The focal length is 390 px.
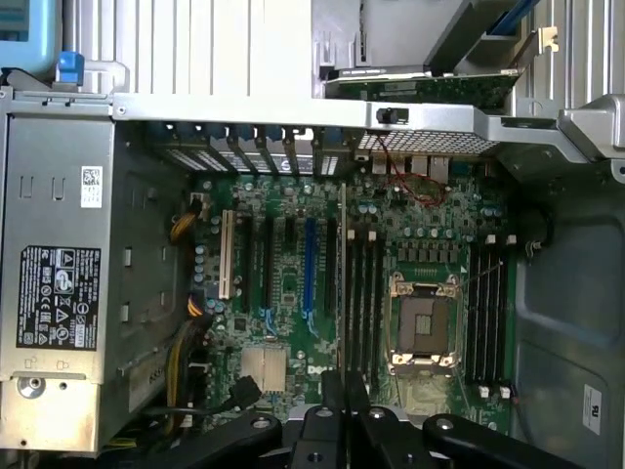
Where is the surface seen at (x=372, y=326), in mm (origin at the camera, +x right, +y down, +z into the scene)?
(61, 88, 383)

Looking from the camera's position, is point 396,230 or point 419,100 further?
point 396,230

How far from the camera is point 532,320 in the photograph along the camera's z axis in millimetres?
356

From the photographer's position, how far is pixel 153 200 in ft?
0.994

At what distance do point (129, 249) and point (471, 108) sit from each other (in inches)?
9.53

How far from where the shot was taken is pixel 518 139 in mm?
250

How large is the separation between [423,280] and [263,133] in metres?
0.218

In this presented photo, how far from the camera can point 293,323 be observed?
0.386 metres

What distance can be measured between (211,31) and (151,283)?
276 mm

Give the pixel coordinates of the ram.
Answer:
(341, 283)

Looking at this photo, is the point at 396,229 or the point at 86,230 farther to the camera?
the point at 396,229

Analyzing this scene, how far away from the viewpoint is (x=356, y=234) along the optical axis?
0.379 metres

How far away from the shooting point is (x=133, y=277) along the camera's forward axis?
0.274 meters

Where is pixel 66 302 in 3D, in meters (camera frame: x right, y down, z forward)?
(-0.153, 0.040, 0.238)

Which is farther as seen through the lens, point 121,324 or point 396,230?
point 396,230

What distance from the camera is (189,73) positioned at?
405mm

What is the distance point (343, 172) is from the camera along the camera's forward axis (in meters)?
0.379

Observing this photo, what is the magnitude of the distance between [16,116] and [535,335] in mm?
439
